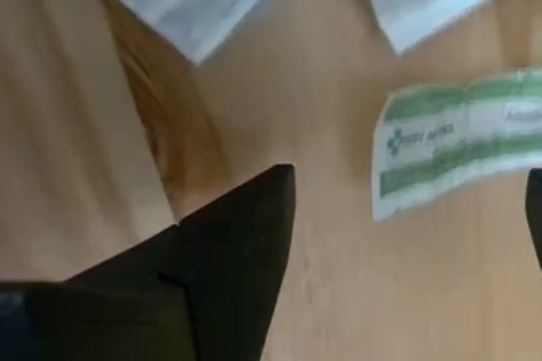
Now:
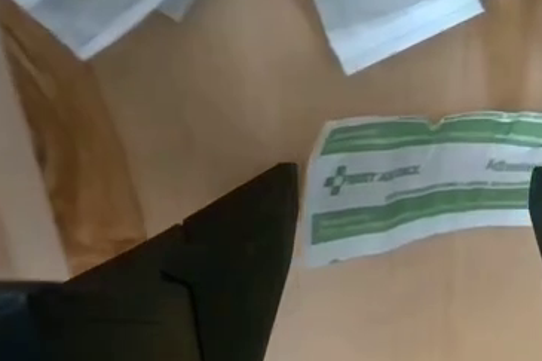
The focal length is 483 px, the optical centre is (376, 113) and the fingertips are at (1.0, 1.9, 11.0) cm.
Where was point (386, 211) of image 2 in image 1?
[432, 164]
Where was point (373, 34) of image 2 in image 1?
[417, 16]
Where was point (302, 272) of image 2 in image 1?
[372, 221]
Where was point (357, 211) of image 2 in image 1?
[411, 166]
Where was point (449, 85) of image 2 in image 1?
[472, 51]
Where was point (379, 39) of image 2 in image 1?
[422, 19]
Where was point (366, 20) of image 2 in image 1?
[410, 4]
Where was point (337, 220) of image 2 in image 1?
[398, 175]
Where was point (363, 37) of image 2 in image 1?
[409, 19]
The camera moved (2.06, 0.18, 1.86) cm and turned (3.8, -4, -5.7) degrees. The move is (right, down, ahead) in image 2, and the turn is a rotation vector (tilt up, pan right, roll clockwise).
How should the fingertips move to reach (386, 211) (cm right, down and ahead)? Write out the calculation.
Same point in image 1: (432, 164)
Lens distortion: small
Without the rotation = (432, 164) rotated by (-3.8, 4, 5.7) degrees = (460, 204)
Disparity in x = 460 - 386 = 74 px
Pixels from centre = 460 - 376 = 84 px
Depth = (focal length * move right - pixels from centre * move ahead) / disparity = (483 * 2.06 - 84 * 1.86) / 74 = (994.98 - 156.24) / 74 = 838.74 / 74 = 11.3 cm
Right of the camera = (x - centre x) * depth / focal length = (386 - 376) * 11.3 / 483 = 0.2 cm
Down from the camera = (y - centre y) * depth / focal length = (211 - 113) * 11.3 / 483 = 2.3 cm
From the fingertips = (right, down, depth) - fingertips = (0.2, 2.3, 11.3) - (1.0, 1.9, 11.0) = (-0.8, 0.4, 0.3) cm
Between the fingers? yes
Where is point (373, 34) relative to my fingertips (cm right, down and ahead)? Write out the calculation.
Same point in image 1: (417, 16)
Lens distortion: small
Without the rotation = (417, 16) rotated by (-3.8, 4, 5.7) degrees = (458, 54)
Disparity in x = 458 - 373 = 85 px
Pixels from centre = 458 - 376 = 82 px
Depth = (focal length * move right - pixels from centre * move ahead) / disparity = (483 * 2.06 - 82 * 1.86) / 85 = (994.98 - 152.52) / 85 = 842.46 / 85 = 9.9 cm
Right of the camera = (x - centre x) * depth / focal length = (373 - 376) * 9.9 / 483 = -0.1 cm
Down from the camera = (y - centre y) * depth / focal length = (34 - 113) * 9.9 / 483 = -1.6 cm
From the fingertips = (right, down, depth) - fingertips = (-0.1, -1.6, 9.9) - (1.0, 1.9, 11.0) = (-1.1, -3.5, -1.1) cm
Between the fingers? no
